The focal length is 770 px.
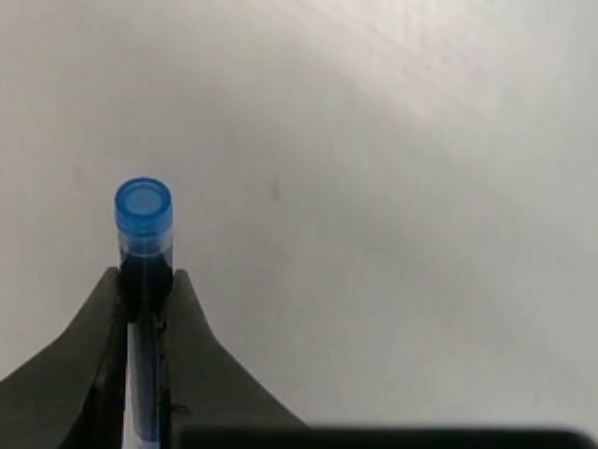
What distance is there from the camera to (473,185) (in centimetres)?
27.4

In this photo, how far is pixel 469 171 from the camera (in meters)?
0.273

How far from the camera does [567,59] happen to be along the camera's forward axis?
26.5 cm

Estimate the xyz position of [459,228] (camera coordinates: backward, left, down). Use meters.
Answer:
(-0.277, -0.054, 0.001)

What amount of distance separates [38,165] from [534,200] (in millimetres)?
175

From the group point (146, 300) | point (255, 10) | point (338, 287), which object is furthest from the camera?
point (338, 287)

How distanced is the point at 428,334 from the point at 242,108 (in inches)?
4.10

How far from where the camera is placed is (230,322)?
0.936ft

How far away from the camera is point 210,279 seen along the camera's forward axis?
0.924 feet

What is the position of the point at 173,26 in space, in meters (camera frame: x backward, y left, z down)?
(-0.263, 0.044, -0.069)

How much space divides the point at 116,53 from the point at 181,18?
0.026m

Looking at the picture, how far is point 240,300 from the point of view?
28.3 cm

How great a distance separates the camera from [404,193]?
0.901 feet

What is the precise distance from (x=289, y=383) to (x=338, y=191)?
7.4cm

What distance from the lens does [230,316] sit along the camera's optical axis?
0.934 ft

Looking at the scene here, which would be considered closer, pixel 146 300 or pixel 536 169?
pixel 146 300

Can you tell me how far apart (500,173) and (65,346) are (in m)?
0.201

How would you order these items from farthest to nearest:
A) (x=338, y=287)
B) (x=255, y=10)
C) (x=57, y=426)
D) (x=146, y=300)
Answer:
(x=338, y=287) → (x=255, y=10) → (x=146, y=300) → (x=57, y=426)

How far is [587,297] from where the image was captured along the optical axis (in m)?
0.282

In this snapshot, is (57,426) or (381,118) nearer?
(57,426)

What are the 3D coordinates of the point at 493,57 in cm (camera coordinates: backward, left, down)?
(-26.5, -6.3, -5.5)

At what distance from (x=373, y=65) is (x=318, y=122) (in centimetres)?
2.6

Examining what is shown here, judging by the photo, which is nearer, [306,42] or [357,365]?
[306,42]
